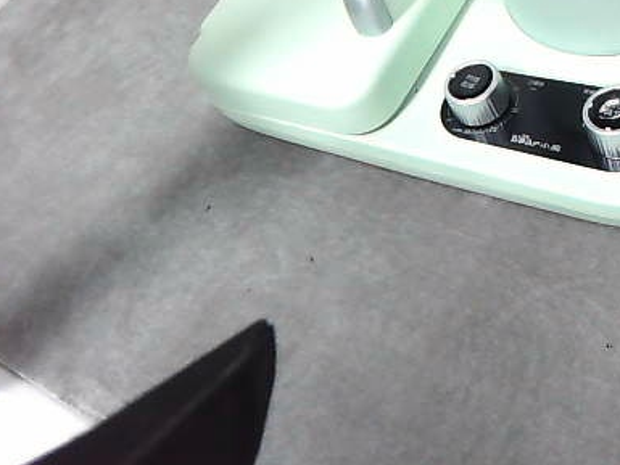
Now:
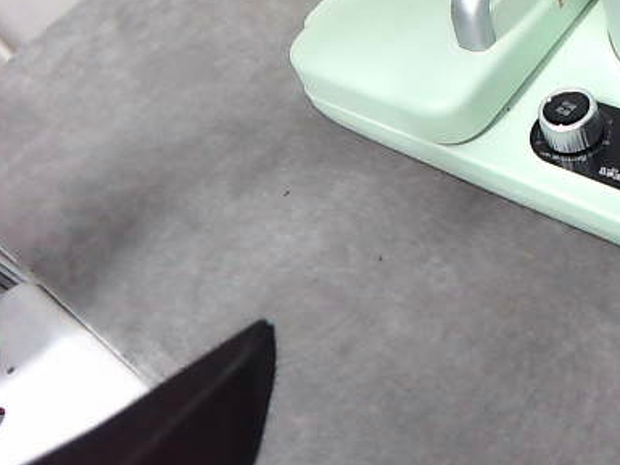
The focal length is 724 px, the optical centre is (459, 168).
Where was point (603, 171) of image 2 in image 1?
[514, 139]
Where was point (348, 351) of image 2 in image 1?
[290, 356]
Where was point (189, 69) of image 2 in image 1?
[92, 96]
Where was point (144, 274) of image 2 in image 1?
[71, 312]
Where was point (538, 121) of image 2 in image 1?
[446, 98]
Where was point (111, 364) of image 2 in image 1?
[49, 408]
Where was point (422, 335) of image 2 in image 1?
[362, 328]
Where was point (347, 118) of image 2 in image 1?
[257, 122]
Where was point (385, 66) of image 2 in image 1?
[287, 64]
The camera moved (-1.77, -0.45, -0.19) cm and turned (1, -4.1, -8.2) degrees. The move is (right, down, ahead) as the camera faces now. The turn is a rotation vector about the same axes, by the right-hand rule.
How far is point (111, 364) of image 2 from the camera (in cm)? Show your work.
In image 1: (49, 408)
Lens distortion: small
With the camera's turn undone = (49, 408) rotated by (-1, 4.1, 8.2) degrees = (83, 357)
Parallax in x = 83 - 111 = -28 px
Pixels from centre = 83 - 459 = -376 px
Depth = (focal length × move right - pixels from centre × move ahead) / parallax = (724 × (-1.77) - (-376) × (-0.19)) / (-28) = (-1281.48 - 71.44) / (-28) = -1352.92 / (-28) = 48.3 cm
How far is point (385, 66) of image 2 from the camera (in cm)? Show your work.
In image 1: (287, 64)
Lens distortion: small
With the camera's turn undone = (287, 64) rotated by (-1, 4.1, 8.2) degrees = (356, 59)
Parallax in x = 356 - 385 = -29 px
Pixels from centre = 356 - 459 = -103 px
Depth = (focal length × move right - pixels from centre × move ahead) / parallax = (724 × (-1.77) - (-103) × (-0.19)) / (-29) = (-1281.48 - 19.57) / (-29) = -1301.05 / (-29) = 44.9 cm
